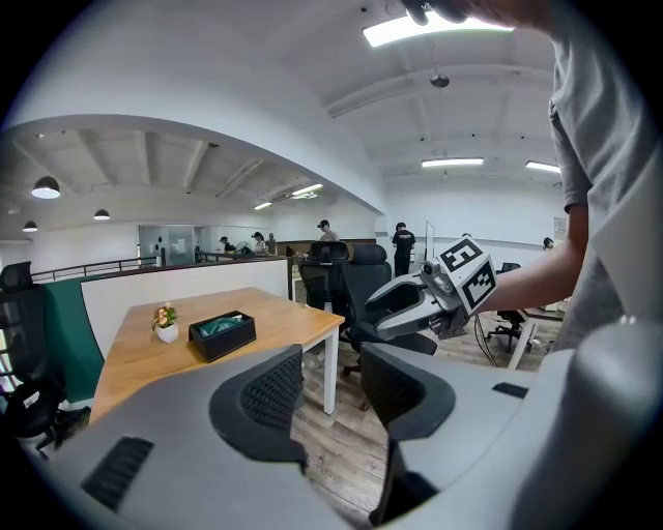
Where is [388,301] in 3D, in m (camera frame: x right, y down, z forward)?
(0.104, 0.064, 0.268)

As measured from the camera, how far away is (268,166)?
152.16 inches

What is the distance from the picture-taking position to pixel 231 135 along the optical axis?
3.474 feet

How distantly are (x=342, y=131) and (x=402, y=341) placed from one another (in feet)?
11.16

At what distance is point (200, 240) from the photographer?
4757 mm

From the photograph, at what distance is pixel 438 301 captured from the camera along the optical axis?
18.6cm

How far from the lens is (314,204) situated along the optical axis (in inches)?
220.44

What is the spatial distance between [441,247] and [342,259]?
12.246 feet

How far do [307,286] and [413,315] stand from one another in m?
1.27

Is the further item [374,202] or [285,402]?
[374,202]

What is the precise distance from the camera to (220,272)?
1160mm

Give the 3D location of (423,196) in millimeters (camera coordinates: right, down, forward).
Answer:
(2536, -1942, 3738)

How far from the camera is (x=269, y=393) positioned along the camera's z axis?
0.07m

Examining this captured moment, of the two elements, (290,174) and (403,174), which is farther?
(290,174)

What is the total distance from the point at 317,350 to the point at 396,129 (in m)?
3.98

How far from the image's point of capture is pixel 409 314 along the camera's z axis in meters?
0.20

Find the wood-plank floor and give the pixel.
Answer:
(341, 444)

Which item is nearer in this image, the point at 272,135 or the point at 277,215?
the point at 272,135
